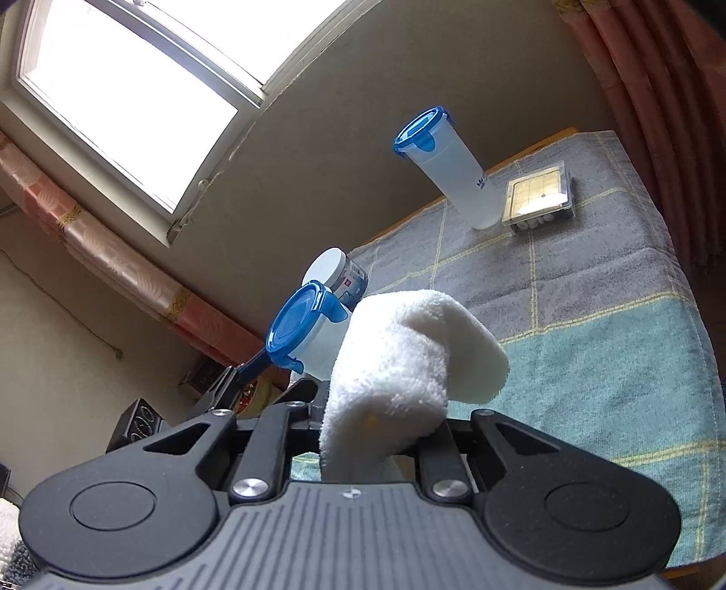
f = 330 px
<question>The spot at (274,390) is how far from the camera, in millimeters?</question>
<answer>~1490 millimeters.</answer>
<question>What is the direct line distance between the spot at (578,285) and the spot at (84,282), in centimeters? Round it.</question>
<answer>~198 centimeters.</answer>
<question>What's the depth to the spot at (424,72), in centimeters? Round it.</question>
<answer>~57 centimeters.</answer>
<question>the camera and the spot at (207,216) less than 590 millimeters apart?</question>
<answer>Nope.</answer>
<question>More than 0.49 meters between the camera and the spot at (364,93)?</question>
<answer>Yep.</answer>
